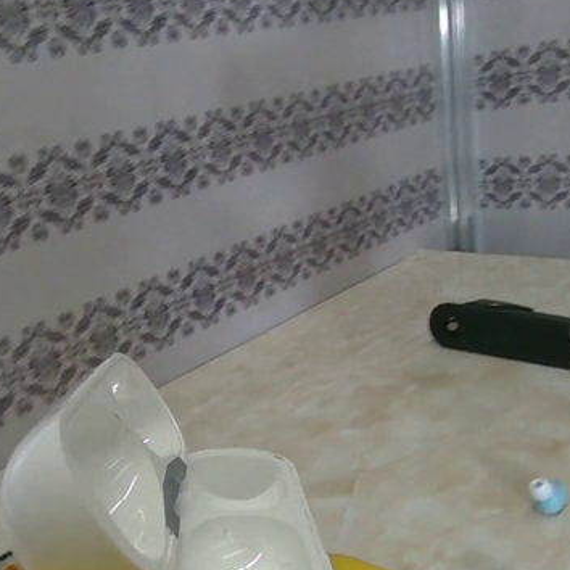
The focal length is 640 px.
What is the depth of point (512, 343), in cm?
53.3
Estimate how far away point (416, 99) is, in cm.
82.0
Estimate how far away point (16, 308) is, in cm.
51.6
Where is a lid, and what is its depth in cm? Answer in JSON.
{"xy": [87, 483], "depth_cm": 6.5}
